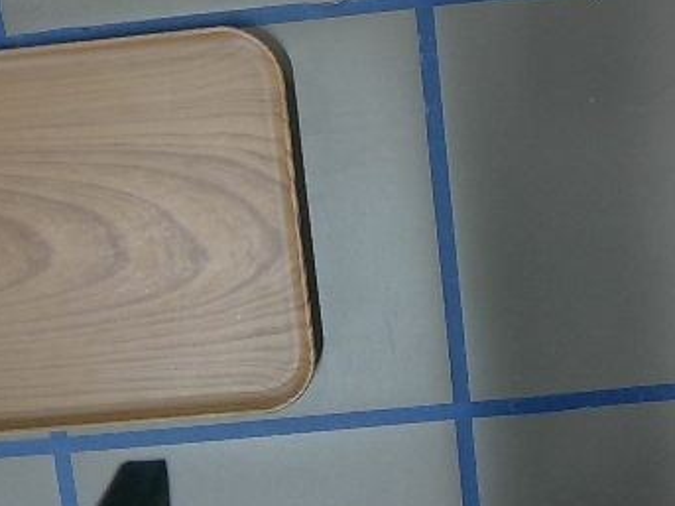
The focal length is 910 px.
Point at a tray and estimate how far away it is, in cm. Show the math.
Pixel: (32, 237)
Edge pixels: (14, 49), (53, 425)
Size in the image = sqrt((53 - 14)**2 + (425 - 49)**2) = 378 px
Physical size ~ 22.4 cm
Depth = focal length * physical size / size in the image = 910 * 22.4 / 378 = 53.9 cm
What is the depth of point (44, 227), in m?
0.53
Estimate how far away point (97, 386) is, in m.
0.54
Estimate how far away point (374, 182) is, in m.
0.52
